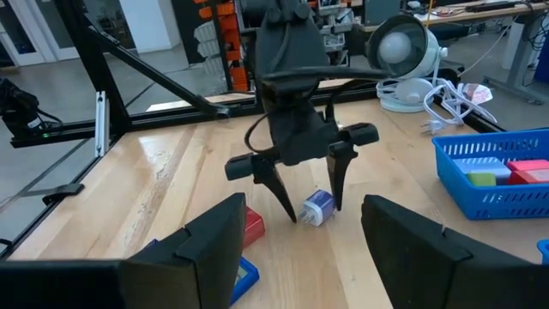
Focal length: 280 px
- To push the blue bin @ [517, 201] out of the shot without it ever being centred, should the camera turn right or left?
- Left.
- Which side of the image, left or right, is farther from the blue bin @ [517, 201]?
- Left.
